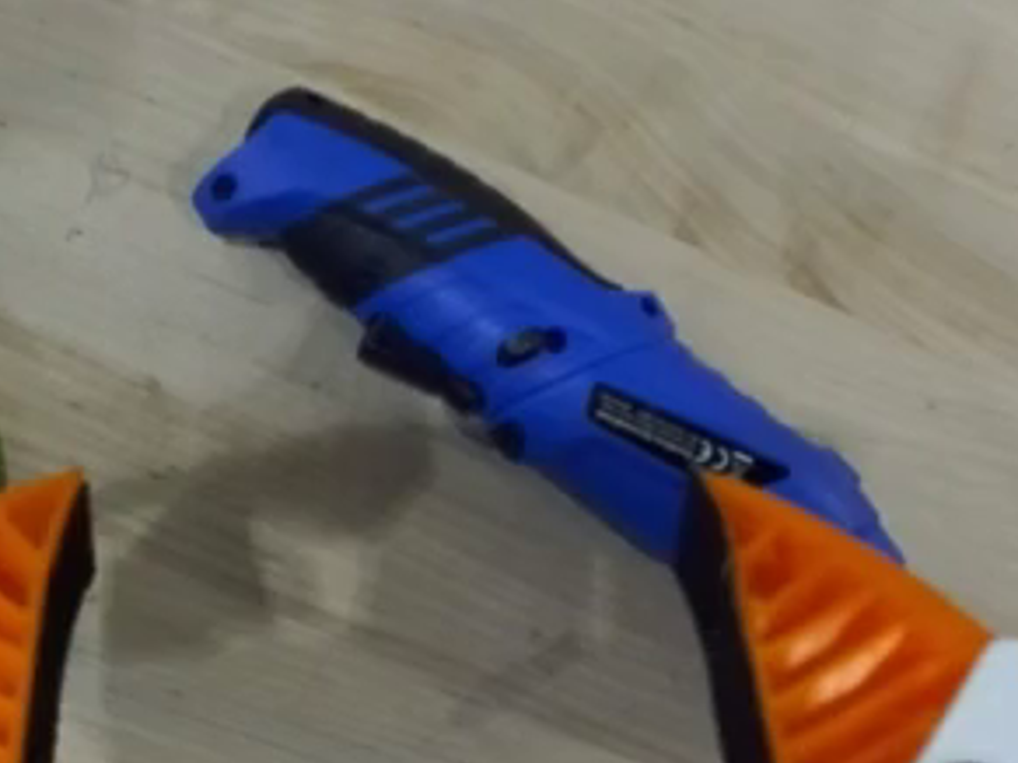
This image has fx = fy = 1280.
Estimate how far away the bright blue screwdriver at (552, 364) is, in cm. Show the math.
Real size ≈ 4.9 cm
Edges: (497, 448), (608, 282)
Size in the image = √((608 − 497)² + (448 − 282)²) = 200 px
Distance = focal length × real size ÷ size in the image = 1280 × 4.9 ÷ 200 = 31.4 cm
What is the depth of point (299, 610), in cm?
33.9
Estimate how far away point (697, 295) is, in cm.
34.8
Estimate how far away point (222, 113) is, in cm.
34.0
